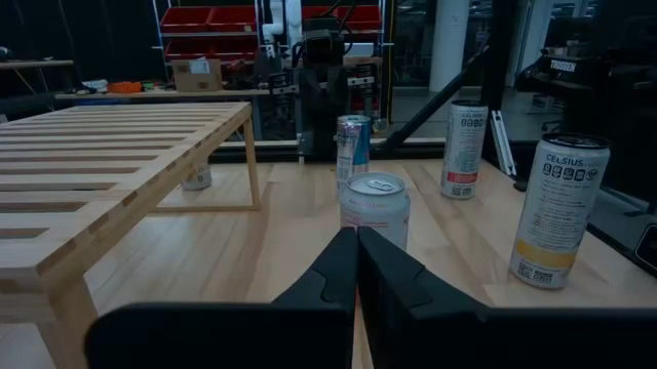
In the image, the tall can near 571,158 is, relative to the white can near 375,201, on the right.
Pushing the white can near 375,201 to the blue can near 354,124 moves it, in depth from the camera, farther
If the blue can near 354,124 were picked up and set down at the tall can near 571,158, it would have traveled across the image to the right.
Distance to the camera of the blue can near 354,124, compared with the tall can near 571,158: farther.
